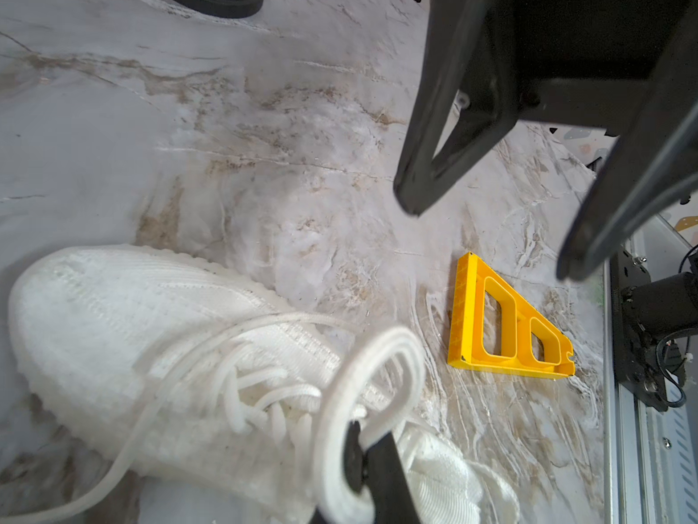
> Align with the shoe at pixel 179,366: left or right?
left
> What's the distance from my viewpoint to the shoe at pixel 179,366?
4.5 inches
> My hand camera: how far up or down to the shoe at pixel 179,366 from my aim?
0.2 inches up
